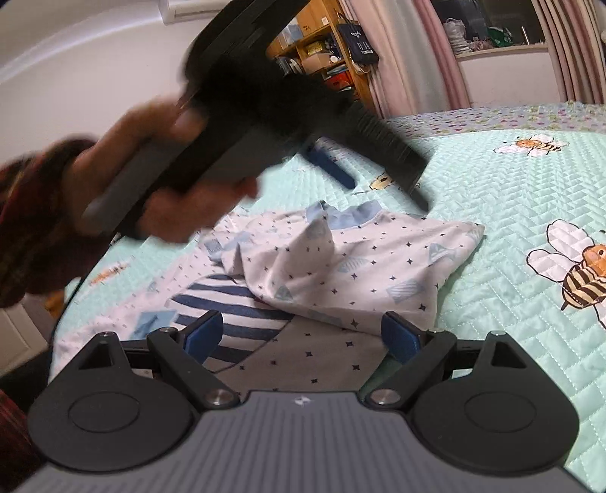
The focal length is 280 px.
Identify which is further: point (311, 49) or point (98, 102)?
point (311, 49)

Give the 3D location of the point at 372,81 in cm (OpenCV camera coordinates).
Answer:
(59.0, -144.9, 208.6)

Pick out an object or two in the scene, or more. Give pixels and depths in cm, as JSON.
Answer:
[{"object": "shirt", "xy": [360, 273], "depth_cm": 23.2}]

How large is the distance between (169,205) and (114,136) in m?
0.051

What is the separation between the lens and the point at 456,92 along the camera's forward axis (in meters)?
1.747

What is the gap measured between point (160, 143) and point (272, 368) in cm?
15.0

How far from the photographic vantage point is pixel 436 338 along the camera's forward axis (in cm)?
8.5

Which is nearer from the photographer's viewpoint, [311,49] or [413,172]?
[413,172]

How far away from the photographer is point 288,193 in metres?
0.615

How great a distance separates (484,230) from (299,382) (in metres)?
0.204

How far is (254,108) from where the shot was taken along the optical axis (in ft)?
0.423

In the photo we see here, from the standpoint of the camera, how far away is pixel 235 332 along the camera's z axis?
22.2cm

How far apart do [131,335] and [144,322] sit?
0.024 meters

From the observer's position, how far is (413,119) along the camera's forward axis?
1.202 m

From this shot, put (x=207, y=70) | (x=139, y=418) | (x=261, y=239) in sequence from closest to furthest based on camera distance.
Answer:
(x=139, y=418) < (x=207, y=70) < (x=261, y=239)

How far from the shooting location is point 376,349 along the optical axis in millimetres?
156

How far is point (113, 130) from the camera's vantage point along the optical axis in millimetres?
118

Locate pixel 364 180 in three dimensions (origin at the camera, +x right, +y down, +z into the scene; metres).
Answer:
(0.110, -0.128, 0.502)
